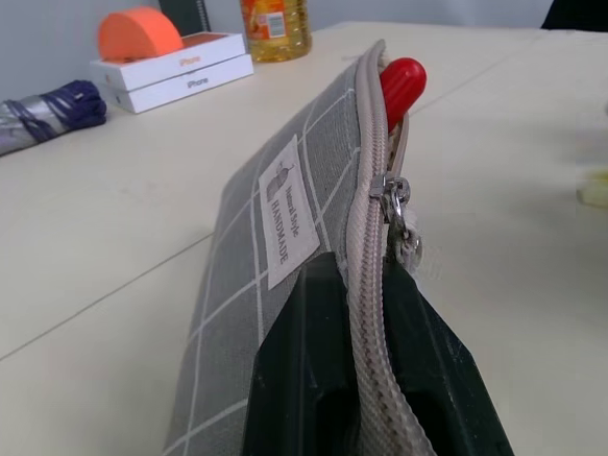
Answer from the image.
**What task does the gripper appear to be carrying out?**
The gripper appears to be grasping a zippered pouch by its zipper edge, possibly to handle it or the red item protruding from it.

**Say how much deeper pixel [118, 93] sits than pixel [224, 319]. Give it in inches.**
about 14.7 inches

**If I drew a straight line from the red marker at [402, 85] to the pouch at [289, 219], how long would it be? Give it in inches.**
about 2.2 inches

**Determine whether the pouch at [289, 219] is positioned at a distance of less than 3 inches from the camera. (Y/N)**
N

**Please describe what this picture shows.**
The picture shows a black gripper at the zipper edge of a grey checked pouch with a red rounded item protruding from it, on a pale tabletop with white iPhone boxes, an orange object, a bottle of yellowish liquid and a dark blue and silver bundle in the background.

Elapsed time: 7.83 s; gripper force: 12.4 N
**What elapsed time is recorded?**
The recorded elapsed time is 7.83 s.

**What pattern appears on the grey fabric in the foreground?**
The grey fabric has a grid pattern of thin white lines.

